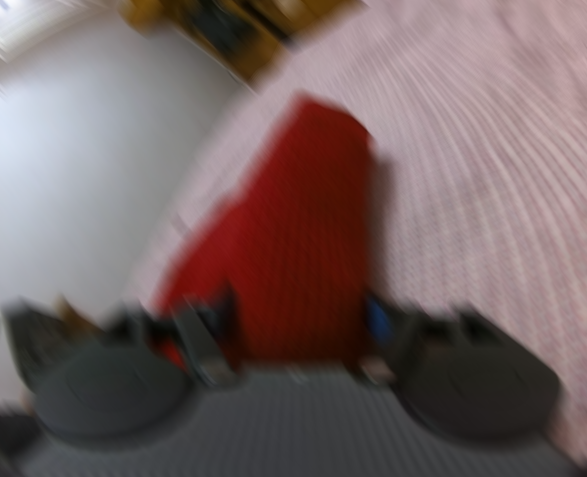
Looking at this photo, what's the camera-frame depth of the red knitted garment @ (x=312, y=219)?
Around 12.7 cm.

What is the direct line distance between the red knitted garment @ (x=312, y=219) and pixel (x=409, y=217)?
Roughly 8.5 cm in a straight line.

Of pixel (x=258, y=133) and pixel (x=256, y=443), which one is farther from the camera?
pixel (x=258, y=133)

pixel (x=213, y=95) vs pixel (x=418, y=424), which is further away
Farther: pixel (x=213, y=95)

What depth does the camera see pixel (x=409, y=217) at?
I'd say 17.5 cm.

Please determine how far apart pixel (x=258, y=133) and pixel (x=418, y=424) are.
Around 66.3 cm, point to point.

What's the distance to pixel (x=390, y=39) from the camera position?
Somewhere near 36.9 cm.

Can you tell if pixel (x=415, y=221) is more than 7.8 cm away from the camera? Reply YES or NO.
YES

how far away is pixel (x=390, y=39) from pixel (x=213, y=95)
The distance is about 296.0 cm.

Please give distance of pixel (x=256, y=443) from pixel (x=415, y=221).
Best guess: 16.4 cm.

